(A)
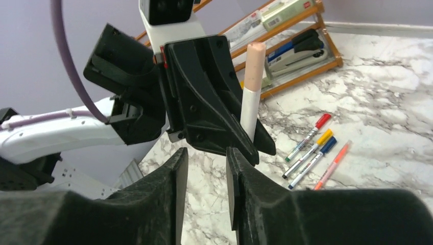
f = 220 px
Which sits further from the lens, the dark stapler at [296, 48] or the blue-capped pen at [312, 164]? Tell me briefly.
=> The dark stapler.
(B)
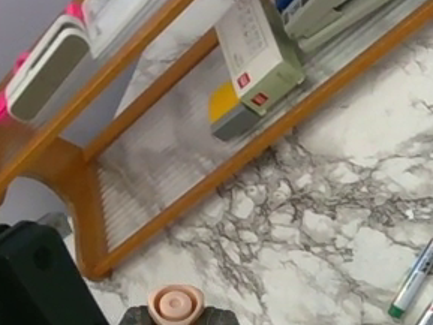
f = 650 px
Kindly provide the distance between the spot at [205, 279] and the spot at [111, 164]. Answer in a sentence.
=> I get 24.4 cm.
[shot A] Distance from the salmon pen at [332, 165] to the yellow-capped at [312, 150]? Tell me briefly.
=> Approximately 5.2 cm.
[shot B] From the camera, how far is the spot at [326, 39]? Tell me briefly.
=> Looks like 59.5 cm.
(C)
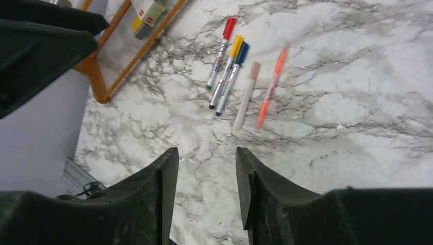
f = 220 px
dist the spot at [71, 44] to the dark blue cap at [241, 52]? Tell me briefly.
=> About 28.9 cm.
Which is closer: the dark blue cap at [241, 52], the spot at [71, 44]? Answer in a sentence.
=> That's the spot at [71, 44].
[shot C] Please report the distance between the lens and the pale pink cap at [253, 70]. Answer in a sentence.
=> That's 38.3 cm.
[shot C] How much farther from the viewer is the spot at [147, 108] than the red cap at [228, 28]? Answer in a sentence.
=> That's about 12.6 cm.
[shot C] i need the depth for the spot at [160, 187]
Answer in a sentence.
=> The depth is 9.9 cm.
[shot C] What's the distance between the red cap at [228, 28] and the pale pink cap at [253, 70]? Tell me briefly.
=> Approximately 10.3 cm.
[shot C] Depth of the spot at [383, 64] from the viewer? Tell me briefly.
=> About 28.5 cm.
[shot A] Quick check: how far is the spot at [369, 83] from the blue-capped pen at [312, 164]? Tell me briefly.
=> Somewhere around 22.2 cm.
